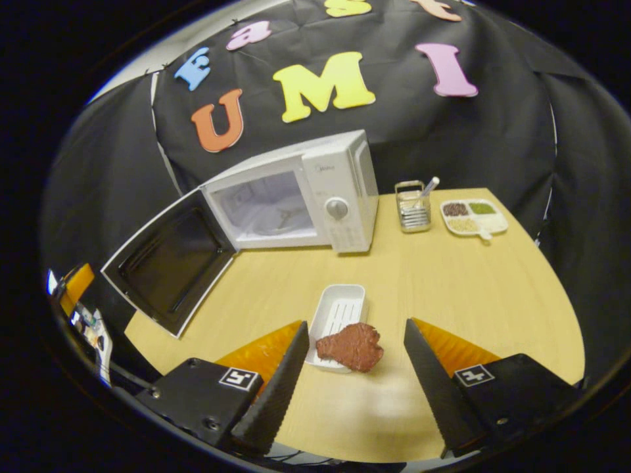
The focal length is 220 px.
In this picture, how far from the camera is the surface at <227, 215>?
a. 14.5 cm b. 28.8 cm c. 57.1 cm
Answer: c. 57.1 cm
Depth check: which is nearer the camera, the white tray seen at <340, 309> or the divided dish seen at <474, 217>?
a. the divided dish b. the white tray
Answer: b. the white tray
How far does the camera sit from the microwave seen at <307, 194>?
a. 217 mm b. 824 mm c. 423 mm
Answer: c. 423 mm
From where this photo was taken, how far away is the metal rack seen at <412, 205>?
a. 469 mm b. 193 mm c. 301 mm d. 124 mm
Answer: a. 469 mm
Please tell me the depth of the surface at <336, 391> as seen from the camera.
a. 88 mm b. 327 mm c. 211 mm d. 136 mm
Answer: c. 211 mm
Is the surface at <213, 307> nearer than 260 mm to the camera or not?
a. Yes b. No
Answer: b. No
